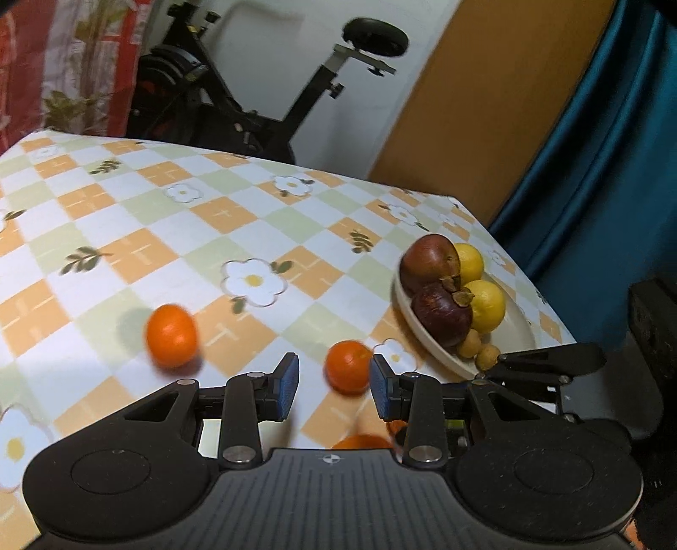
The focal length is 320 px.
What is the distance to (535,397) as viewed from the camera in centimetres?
17.4

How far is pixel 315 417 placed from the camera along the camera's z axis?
0.198 metres

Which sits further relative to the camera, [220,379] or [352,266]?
[352,266]

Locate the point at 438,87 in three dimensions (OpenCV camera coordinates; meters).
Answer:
(0.220, -0.412, 0.539)

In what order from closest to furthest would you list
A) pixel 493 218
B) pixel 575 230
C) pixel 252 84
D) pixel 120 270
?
pixel 120 270
pixel 575 230
pixel 493 218
pixel 252 84

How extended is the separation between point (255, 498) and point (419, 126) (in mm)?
703

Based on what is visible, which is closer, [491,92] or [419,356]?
[419,356]

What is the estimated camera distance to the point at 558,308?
0.513m

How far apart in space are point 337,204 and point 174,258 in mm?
247

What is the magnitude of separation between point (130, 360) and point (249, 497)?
17.1 centimetres

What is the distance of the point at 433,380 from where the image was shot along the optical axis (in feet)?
0.336

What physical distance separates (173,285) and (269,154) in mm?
919

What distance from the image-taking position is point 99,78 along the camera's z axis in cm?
59.8

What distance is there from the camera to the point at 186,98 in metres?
0.875

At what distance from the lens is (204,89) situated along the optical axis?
87.0cm

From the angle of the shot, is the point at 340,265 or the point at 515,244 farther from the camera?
the point at 515,244

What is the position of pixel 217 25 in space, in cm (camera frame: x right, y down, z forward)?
(-48.5, -109.6, 93.1)

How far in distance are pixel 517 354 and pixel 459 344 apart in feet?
0.252

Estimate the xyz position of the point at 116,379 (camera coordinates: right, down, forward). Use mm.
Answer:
(-135, 59, 158)

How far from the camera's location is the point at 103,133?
29.87 inches

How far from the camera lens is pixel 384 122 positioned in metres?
1.144

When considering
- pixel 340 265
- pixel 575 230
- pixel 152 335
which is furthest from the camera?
pixel 575 230

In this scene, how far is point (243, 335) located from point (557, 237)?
681 millimetres
